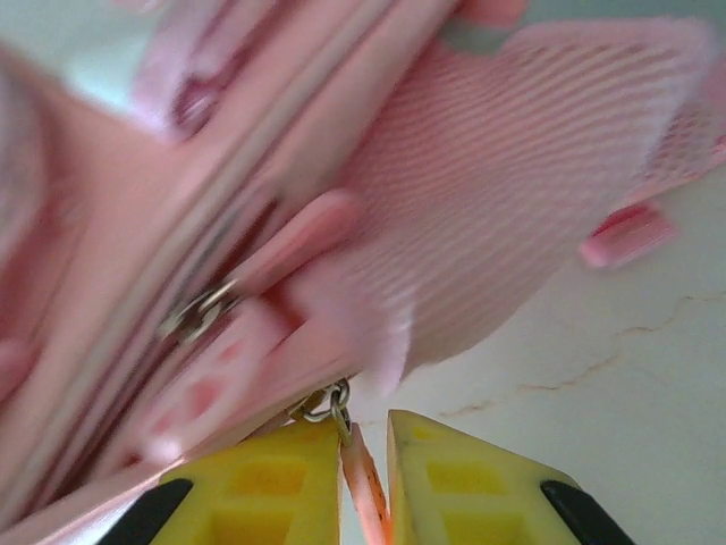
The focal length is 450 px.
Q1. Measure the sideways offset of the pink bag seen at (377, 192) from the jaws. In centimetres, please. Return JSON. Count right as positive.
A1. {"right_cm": 0.2}

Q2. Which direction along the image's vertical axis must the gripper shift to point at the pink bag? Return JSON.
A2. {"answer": "up"}

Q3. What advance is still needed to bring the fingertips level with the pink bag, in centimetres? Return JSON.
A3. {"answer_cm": 3.7}

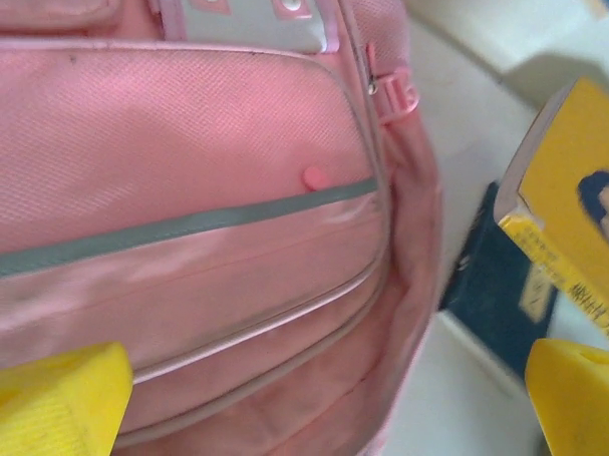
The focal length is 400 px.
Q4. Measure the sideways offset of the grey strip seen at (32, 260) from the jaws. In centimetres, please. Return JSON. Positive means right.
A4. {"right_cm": -10.7}

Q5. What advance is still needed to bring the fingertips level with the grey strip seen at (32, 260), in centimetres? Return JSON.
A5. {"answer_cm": 5.1}

